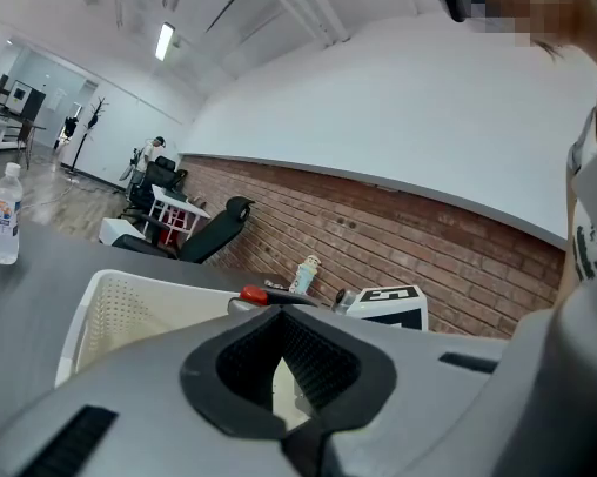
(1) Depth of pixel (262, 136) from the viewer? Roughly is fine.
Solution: about 134 centimetres
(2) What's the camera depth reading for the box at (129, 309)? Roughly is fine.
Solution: about 21 centimetres
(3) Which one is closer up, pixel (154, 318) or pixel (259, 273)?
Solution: pixel (154, 318)
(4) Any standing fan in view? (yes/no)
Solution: no
